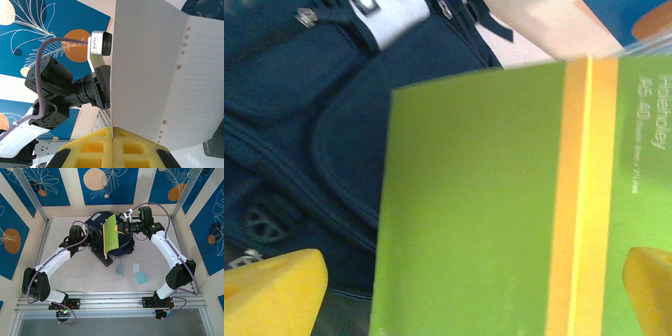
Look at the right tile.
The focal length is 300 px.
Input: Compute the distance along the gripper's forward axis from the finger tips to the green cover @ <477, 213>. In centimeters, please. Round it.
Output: 5cm
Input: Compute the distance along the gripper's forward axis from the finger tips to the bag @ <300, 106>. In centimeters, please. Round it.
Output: 13cm
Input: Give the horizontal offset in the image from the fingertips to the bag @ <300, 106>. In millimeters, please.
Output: 121mm left
